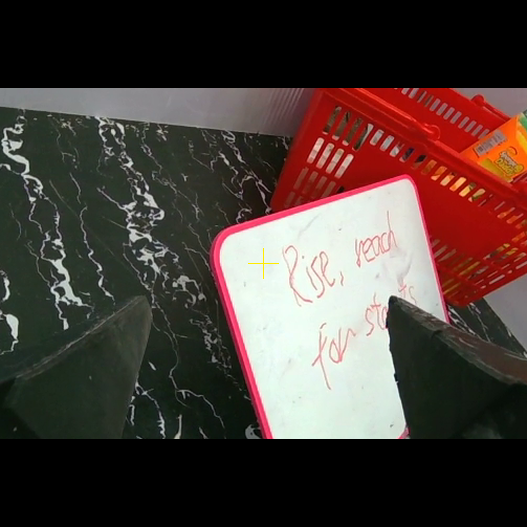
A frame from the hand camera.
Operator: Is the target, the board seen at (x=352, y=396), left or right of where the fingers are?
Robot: Right
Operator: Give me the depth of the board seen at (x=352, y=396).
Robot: Around 39.6 cm
